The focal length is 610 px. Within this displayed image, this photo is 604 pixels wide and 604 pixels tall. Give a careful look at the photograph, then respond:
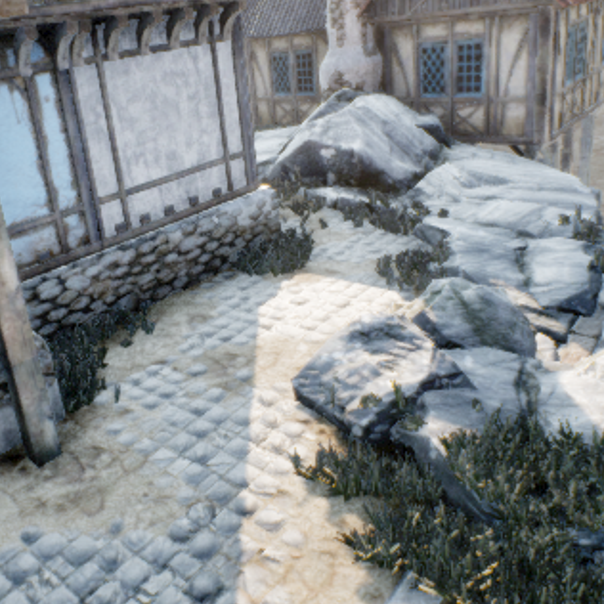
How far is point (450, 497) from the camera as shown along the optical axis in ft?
16.8

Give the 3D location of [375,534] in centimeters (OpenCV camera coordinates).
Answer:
(45, 156, 459)

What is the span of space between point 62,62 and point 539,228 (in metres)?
6.99

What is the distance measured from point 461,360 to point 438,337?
32 centimetres

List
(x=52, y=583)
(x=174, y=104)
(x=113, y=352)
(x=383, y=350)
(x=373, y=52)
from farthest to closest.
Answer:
(x=373, y=52) → (x=174, y=104) → (x=113, y=352) → (x=383, y=350) → (x=52, y=583)

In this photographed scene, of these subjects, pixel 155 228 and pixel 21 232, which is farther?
pixel 155 228

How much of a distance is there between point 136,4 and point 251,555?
592cm

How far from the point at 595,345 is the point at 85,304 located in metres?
5.89

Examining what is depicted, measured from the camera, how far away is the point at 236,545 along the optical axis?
15.9 feet

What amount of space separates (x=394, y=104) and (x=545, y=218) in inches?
244

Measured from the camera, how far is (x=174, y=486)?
541 cm

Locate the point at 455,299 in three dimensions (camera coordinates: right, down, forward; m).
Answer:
(1.61, -0.08, 7.14)

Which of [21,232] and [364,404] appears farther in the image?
[21,232]

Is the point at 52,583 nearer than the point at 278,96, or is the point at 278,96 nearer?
the point at 52,583

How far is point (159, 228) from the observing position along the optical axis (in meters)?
8.55

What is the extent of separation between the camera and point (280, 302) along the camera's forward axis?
332 inches

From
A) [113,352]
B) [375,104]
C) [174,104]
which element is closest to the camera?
[113,352]

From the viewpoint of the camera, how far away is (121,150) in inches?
306

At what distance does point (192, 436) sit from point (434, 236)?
17.8 ft

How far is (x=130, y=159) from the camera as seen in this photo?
312 inches

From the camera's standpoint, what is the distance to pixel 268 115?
1946 cm

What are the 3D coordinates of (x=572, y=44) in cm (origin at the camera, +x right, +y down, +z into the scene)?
(623, -614, 1507)

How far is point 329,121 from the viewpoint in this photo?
12.9 meters
